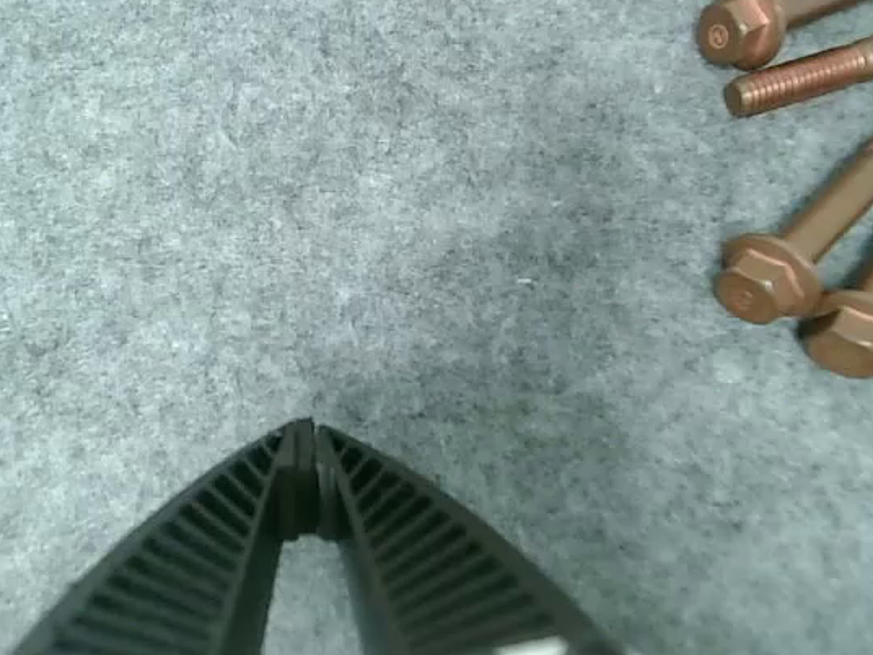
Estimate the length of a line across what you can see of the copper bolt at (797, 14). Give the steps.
Actual size ~ 3.8 cm
Edge pixels: (698, 31), (852, 6)
Apparent size = sqrt((852 - 698)**2 + (31 - 6)**2) = 156 px
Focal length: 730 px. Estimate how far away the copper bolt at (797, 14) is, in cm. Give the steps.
Distance = focal length * actual size / apparent size = 730 * 3.8 / 156 = 17.8 cm
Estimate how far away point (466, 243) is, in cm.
16.9
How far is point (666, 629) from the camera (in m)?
0.14
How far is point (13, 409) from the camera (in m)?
0.16
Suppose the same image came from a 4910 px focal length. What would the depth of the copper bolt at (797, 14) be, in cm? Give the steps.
Distance = focal length * actual size / apparent size = 4910 * 3.8 / 156 = 119.6 cm
